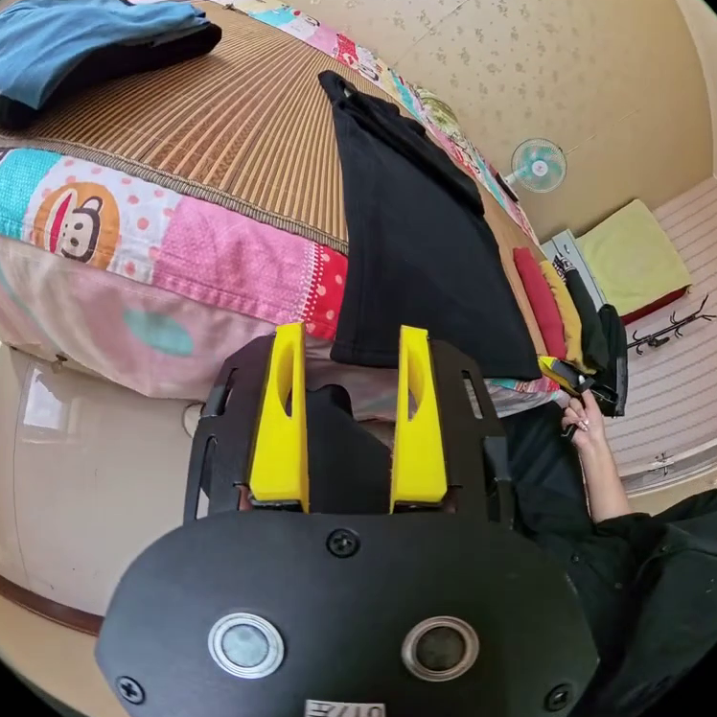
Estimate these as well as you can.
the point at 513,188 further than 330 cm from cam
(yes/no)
no
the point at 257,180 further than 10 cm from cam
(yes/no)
yes
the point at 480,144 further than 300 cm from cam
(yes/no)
no
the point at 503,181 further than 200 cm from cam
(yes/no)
no
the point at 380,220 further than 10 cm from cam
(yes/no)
yes
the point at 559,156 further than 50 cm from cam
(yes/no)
yes
